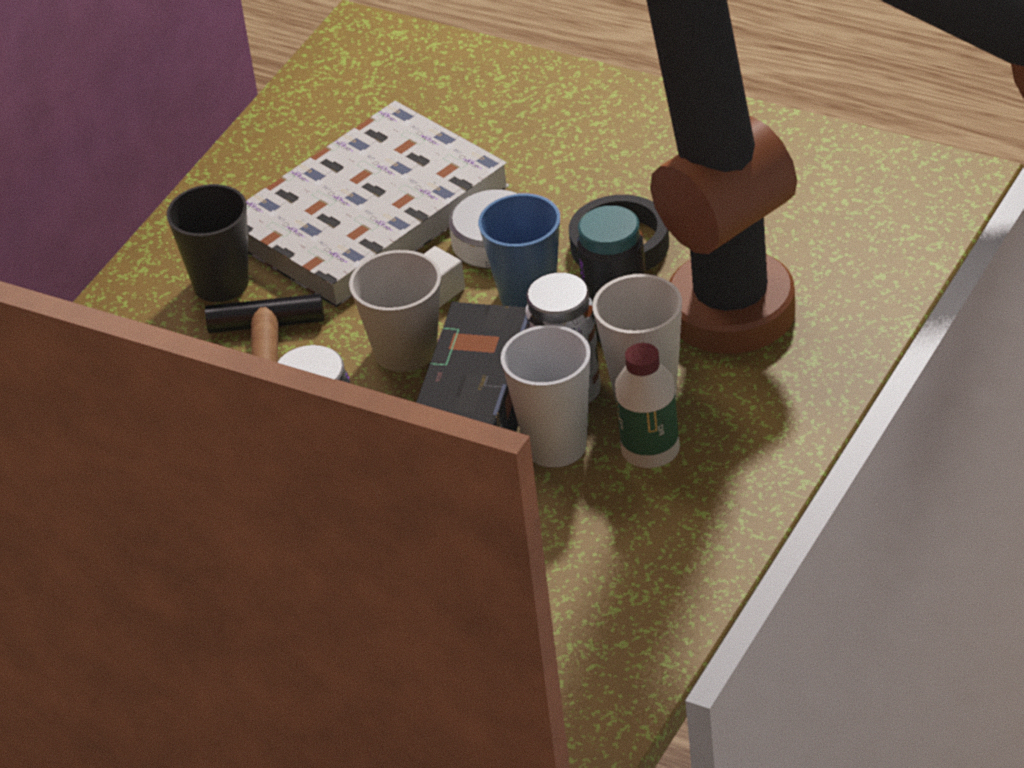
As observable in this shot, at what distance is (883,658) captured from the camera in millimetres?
2938

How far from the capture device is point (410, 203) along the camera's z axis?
3378 millimetres

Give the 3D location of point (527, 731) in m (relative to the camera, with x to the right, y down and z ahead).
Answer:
(0.012, 0.265, 2.646)

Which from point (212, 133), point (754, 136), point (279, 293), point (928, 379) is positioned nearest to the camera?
point (928, 379)

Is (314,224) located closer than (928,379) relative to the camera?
No

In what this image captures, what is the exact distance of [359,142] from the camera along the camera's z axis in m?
3.46

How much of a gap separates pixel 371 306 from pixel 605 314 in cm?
21.7

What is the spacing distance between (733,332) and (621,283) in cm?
12.6

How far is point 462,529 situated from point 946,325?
1.787 feet

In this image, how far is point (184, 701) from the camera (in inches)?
112.18

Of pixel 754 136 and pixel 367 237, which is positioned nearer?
pixel 754 136

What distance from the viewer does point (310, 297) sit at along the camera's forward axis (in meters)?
3.29

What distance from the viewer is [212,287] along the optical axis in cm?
332.5

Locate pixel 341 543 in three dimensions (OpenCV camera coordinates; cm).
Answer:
(-12.8, 12.0, 260.5)

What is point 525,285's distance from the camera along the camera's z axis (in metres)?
3.26

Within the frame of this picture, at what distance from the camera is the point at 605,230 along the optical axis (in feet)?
10.39
